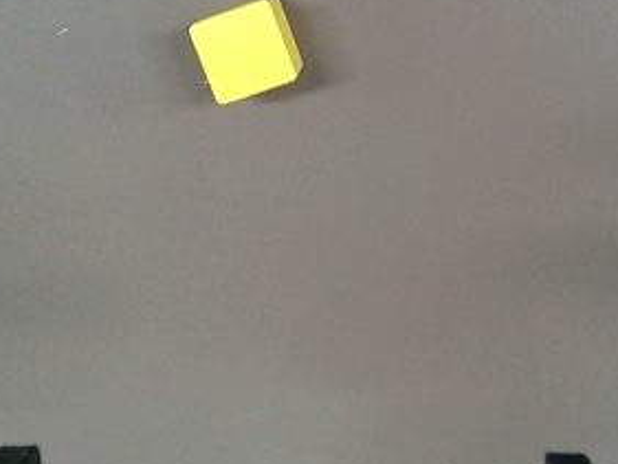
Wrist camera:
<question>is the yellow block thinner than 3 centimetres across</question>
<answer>no</answer>
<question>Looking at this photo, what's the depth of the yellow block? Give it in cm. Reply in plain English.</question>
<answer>From the lens, the yellow block is about 48.9 centimetres away.</answer>
